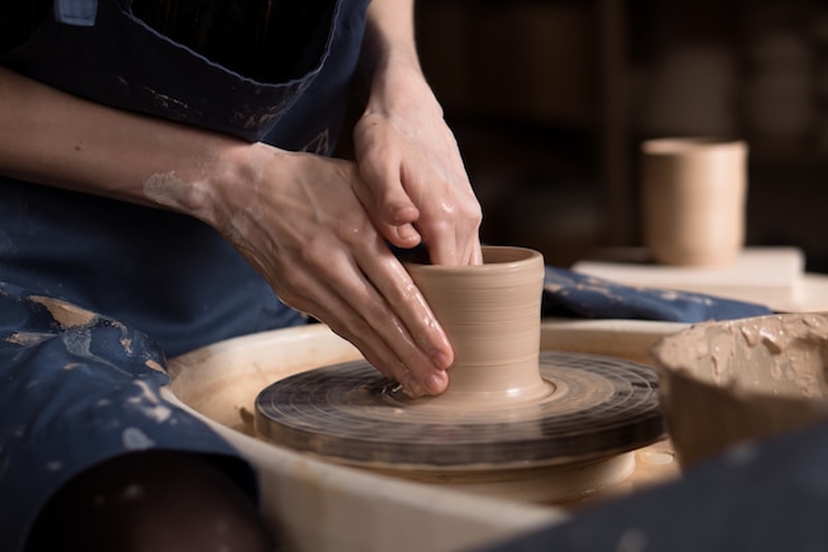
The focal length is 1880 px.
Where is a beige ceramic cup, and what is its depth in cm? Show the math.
Position in the image: (490, 324)
Endpoints: (483, 248), (501, 403)
Apparent span = √((501 - 483)² + (403 - 248)²) = 156 px
True span ≈ 9.4 cm
Depth = focal length · true span / apparent span = 1880 · 9.4 / 156 = 113.3 cm
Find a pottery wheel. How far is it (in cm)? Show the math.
Position in the image: (474, 434)
Endpoints: (255, 422), (660, 414)
Apparent span = √((660 - 255)² + (422 - 414)²) = 405 px
True span ≈ 23.9 cm
Depth = focal length · true span / apparent span = 1880 · 23.9 / 405 = 110.9 cm
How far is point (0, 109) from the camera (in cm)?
120.1
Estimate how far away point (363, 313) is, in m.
1.151
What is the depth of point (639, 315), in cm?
137.4
